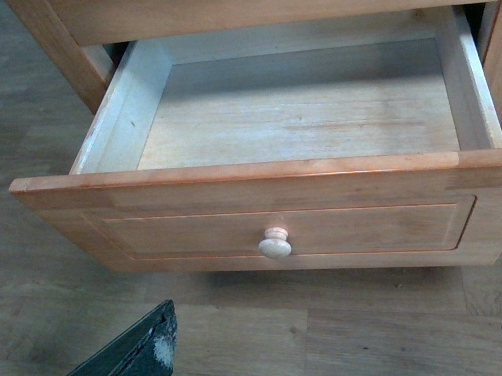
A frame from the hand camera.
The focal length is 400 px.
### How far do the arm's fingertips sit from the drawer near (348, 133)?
About 32.9 cm

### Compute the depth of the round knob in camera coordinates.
About 30.1 cm

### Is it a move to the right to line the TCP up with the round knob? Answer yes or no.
No

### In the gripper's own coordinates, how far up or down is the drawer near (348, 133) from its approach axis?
5.7 cm down

